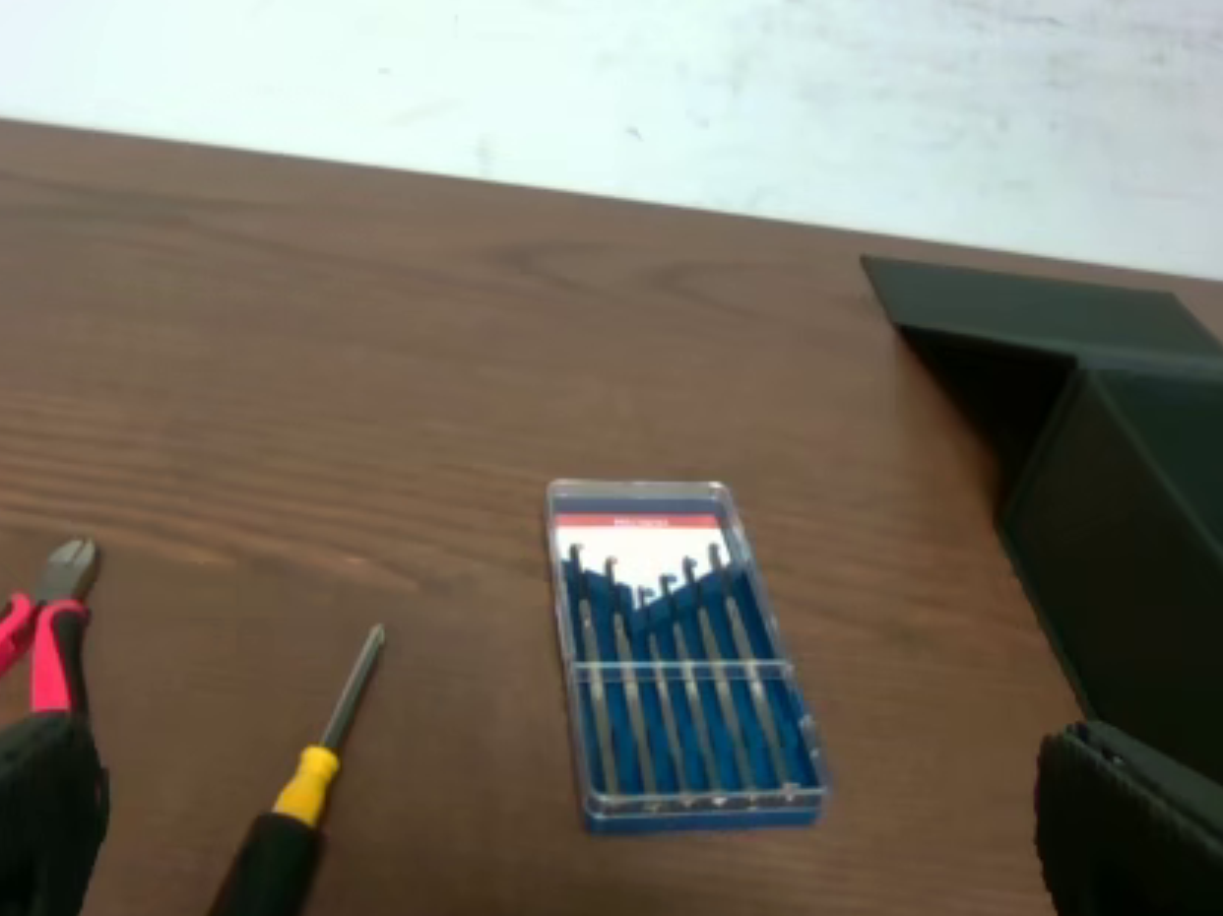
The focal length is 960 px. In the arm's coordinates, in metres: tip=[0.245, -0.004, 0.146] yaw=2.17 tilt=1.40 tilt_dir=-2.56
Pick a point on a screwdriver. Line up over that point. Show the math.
Screwdriver: pixel (267, 876)
Where the gripper would land: below the picture
Error right in the picture ≈ -0.055 m
Error up in the picture ≈ 0.064 m
Picture right, in the arm's axes = (cos(yaw), sin(yaw)) = (cos(2.17), sin(2.17)) = (-0.564, 0.826)
Picture up, in the arm's axes = (-sin(yaw), cos(yaw)) = (-0.826, -0.564)
Move = error right · picture right + error up · picture up = -0.055 · (-0.564, 0.826) + 0.064 · (-0.826, -0.564) = (-0.022, -0.082) m
New position = tip + move = (0.245, -0.004) + (-0.022, -0.082) = (0.223, -0.086) m
Distance to move = √((-0.022)² + (-0.082)²) = 0.085 m
Lined up before moving (within 0.02 m)? 0.085 ≥ 0.02, so no
